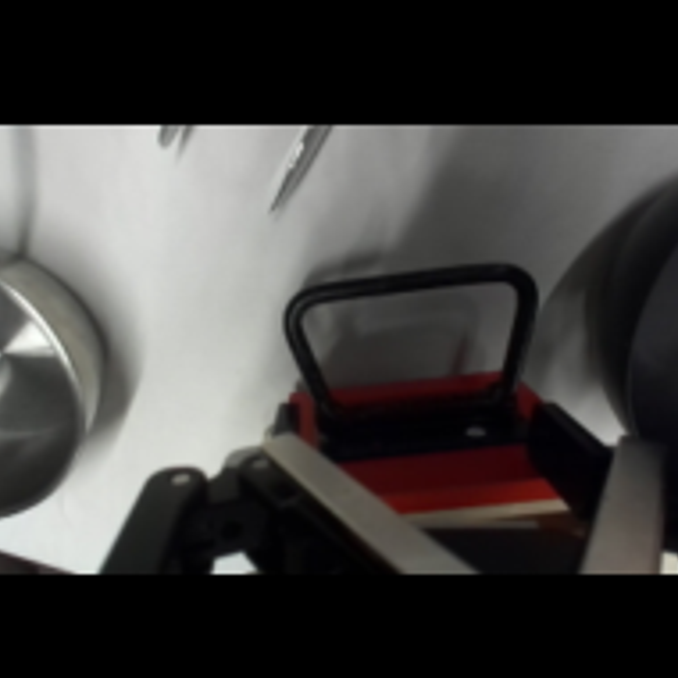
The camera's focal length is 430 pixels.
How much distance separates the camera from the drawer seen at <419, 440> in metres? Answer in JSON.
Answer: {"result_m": 0.17}
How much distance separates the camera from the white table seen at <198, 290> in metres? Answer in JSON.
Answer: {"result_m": 0.21}
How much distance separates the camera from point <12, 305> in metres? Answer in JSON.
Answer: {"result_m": 0.21}
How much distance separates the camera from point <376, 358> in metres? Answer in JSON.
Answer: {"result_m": 0.23}
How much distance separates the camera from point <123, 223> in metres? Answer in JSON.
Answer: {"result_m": 0.20}
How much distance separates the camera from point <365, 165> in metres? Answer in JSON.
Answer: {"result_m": 0.20}
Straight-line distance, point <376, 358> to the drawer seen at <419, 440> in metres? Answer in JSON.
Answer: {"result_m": 0.07}
